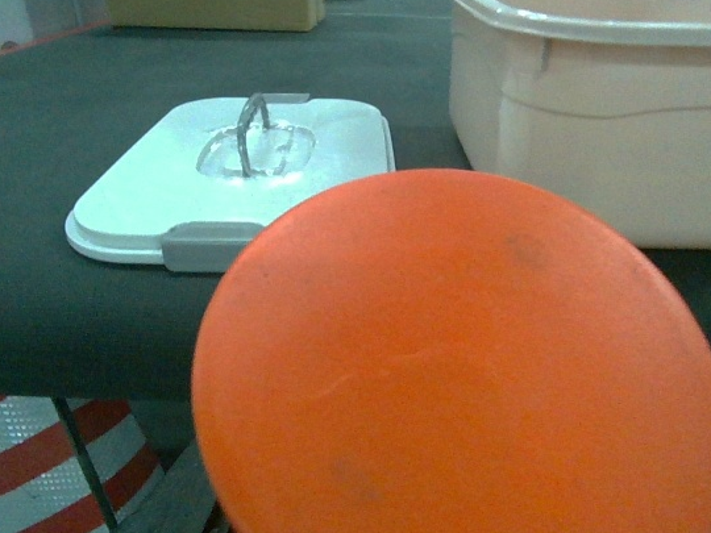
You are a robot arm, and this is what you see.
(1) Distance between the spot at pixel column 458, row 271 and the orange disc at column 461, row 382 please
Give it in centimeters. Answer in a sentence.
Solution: The segment joining the spot at pixel column 458, row 271 and the orange disc at column 461, row 382 has a length of 1.5 cm.
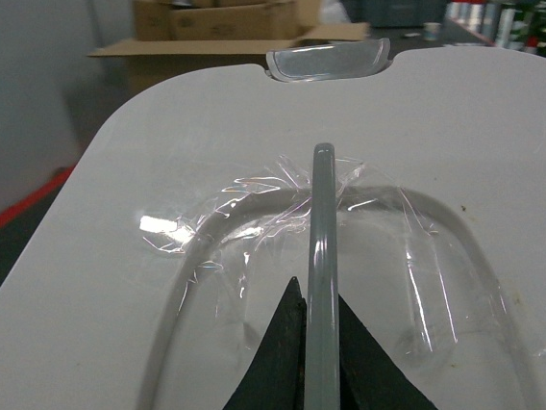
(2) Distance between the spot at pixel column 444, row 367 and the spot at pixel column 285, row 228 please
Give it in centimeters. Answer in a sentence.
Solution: The segment joining the spot at pixel column 444, row 367 and the spot at pixel column 285, row 228 has a length of 6.5 cm.
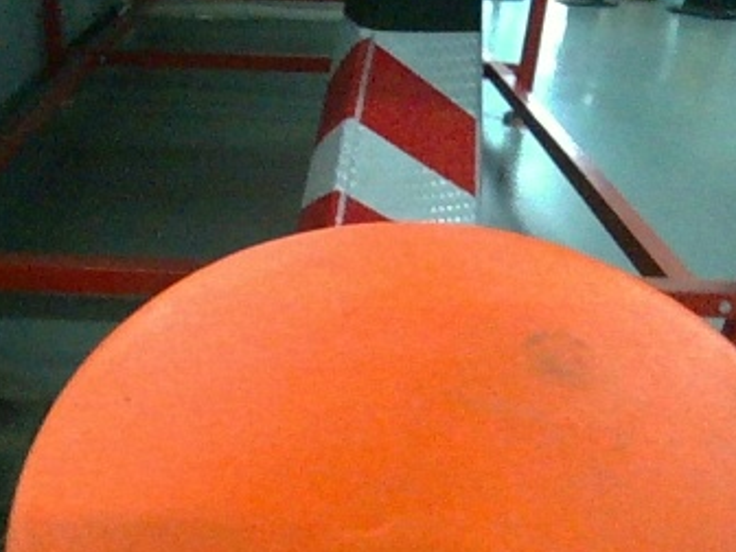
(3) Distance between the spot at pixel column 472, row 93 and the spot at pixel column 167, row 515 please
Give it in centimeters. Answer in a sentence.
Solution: The segment joining the spot at pixel column 472, row 93 and the spot at pixel column 167, row 515 has a length of 75.3 cm.
